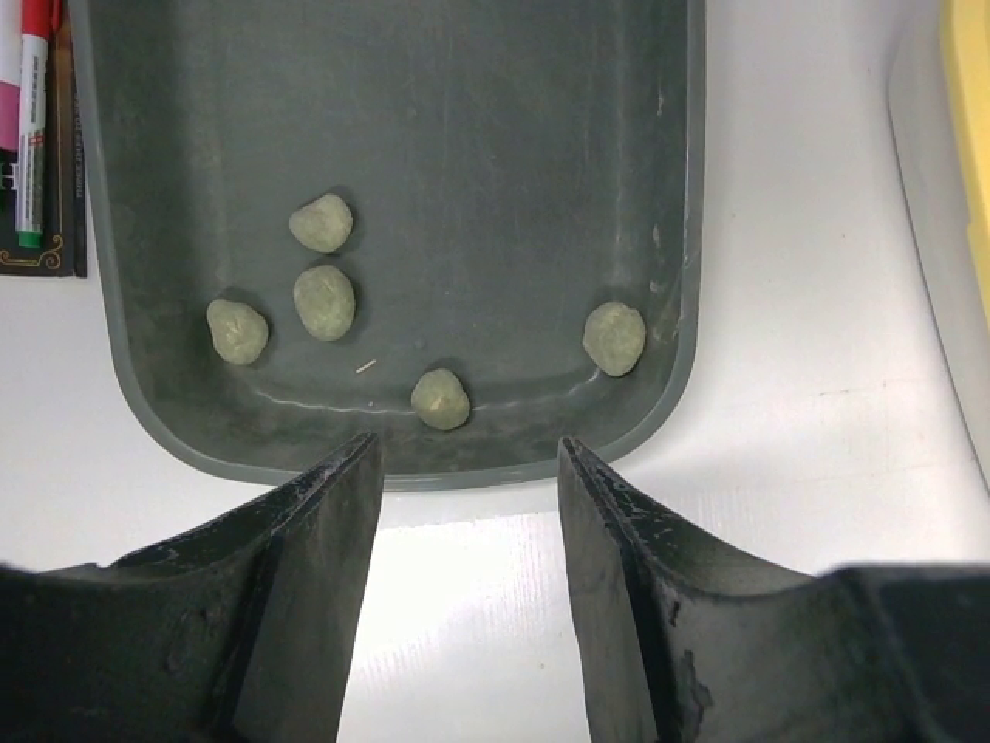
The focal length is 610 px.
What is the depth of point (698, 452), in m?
0.33
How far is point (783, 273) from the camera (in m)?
0.32
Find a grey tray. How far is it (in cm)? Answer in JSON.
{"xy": [511, 124], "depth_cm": 30.9}
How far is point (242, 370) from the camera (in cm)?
32.0
